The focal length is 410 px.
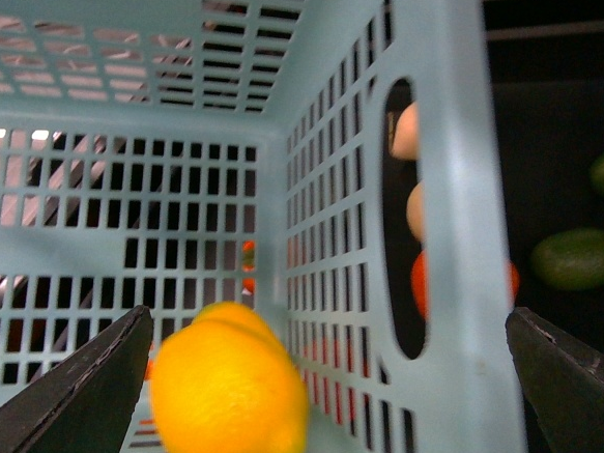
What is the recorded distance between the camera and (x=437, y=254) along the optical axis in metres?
0.138

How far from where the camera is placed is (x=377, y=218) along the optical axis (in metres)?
0.187

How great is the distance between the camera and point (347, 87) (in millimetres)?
212

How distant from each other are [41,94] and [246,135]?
5.64 inches

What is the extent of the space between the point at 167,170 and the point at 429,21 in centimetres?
21.7

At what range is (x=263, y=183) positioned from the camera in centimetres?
32.2

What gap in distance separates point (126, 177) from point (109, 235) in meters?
0.044

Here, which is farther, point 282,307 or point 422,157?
point 282,307

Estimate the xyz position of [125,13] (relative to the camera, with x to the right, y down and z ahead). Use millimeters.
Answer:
(-92, -111, 212)

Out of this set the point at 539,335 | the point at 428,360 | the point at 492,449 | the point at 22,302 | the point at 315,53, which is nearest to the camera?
the point at 539,335

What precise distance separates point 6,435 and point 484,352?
0.116 meters

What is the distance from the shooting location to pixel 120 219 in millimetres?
290

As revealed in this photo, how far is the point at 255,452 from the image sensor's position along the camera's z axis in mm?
169

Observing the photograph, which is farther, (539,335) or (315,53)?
(315,53)

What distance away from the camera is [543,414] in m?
0.089

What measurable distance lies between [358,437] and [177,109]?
0.803ft

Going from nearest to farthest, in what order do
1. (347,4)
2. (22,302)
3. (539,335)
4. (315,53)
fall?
(539,335) → (347,4) → (315,53) → (22,302)

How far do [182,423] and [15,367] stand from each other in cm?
17.6

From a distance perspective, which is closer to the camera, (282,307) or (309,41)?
(309,41)

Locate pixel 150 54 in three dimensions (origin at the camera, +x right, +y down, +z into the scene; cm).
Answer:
(-9.0, -10.2, 24.2)

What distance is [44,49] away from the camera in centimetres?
23.2

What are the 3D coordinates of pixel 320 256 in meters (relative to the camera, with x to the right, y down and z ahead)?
(0.011, 0.018, 0.245)

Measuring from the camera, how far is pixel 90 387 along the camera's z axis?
0.073 m
